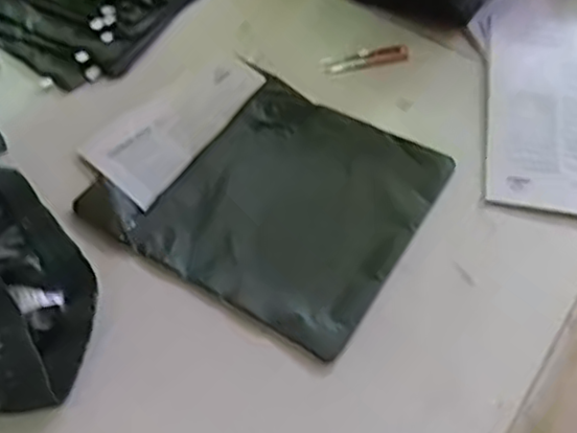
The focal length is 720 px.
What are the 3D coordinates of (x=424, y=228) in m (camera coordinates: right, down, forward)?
(0.132, 0.012, 0.703)

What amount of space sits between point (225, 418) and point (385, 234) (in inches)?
9.19

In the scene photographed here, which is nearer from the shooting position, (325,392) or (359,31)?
(325,392)

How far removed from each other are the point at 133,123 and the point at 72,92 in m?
0.086

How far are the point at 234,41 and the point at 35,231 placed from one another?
32.8 cm

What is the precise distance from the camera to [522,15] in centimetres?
88.9

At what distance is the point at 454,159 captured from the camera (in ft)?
2.457

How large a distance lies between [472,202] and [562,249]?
9.5cm

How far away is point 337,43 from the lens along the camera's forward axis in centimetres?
85.7

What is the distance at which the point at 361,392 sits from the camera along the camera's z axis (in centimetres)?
60.1

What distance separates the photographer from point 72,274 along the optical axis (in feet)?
2.031

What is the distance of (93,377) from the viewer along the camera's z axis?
586 millimetres

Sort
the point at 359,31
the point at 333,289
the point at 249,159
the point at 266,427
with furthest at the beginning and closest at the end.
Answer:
1. the point at 359,31
2. the point at 249,159
3. the point at 333,289
4. the point at 266,427

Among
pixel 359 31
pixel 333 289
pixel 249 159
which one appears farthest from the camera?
pixel 359 31

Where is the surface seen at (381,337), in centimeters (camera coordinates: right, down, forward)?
(8.0, 10.4, 62.4)

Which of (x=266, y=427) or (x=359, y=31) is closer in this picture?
(x=266, y=427)

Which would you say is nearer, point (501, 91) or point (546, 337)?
point (546, 337)

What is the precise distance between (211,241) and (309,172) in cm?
13.4

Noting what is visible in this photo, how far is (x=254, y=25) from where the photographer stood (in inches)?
33.32

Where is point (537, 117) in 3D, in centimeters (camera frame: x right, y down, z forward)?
(27.1, -10.8, 79.1)

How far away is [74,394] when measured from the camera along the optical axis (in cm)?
57.4

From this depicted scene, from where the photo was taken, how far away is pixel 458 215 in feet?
2.355

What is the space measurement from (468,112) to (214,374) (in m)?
0.401
